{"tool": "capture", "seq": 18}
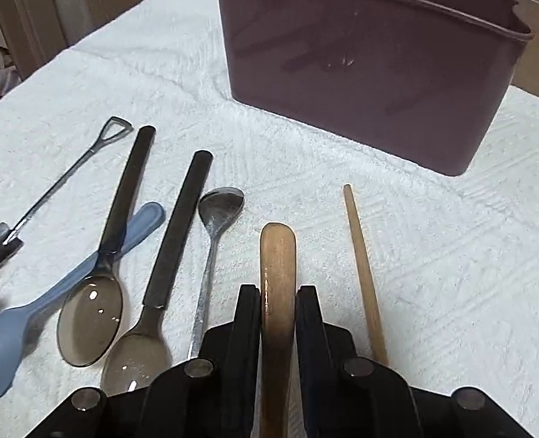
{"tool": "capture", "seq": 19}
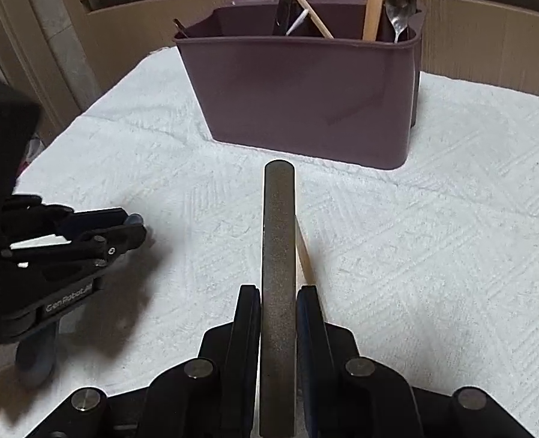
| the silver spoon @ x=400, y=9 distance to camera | 8.9 inches |
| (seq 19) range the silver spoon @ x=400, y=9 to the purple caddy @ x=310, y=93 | 3.8 inches |
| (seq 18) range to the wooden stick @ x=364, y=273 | 6.9 inches |
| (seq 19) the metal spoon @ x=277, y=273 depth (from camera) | 4.7 inches |
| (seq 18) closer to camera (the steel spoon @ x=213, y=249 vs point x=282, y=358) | point x=282, y=358 |
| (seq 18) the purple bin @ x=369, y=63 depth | 7.2 inches |
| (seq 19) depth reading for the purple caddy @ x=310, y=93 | 9.7 inches |
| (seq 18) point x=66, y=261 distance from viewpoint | 7.3 inches |
